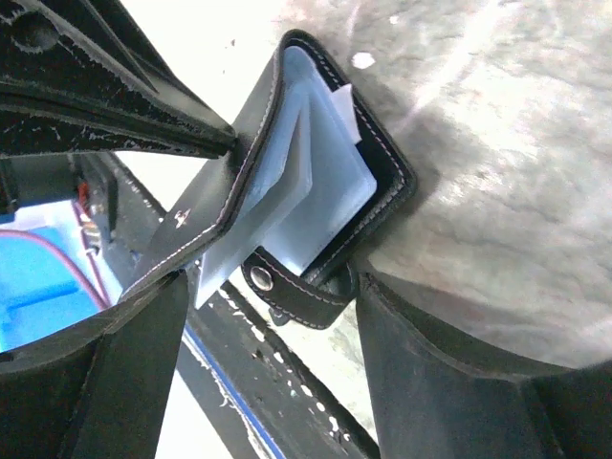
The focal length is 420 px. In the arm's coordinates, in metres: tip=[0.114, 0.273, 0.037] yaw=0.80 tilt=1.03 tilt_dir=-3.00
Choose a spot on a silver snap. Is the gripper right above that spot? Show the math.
Silver snap: at (262, 279)
Where the gripper would land: (269, 279)
Error right in the image ≈ 0.005 m
Error up in the image ≈ 0.003 m
Image right, in the arm's axes = (cos(yaw), sin(yaw)) = (cos(0.80), sin(0.80)) = (0.697, 0.717)
Image up, in the arm's axes = (-sin(yaw), cos(yaw)) = (-0.717, 0.697)
Move = error right × image right + error up × image up = 0.005 × (0.697, 0.717) + 0.003 × (-0.717, 0.697) = (0.001, 0.006) m
Goal = tip + move = (0.114, 0.273) + (0.001, 0.006) = (0.115, 0.279) m
Length of the move = √(0.001² + 0.006²) = 0.006 m
Lined up (within 0.02 m)? 0.006 < 0.02, so yes
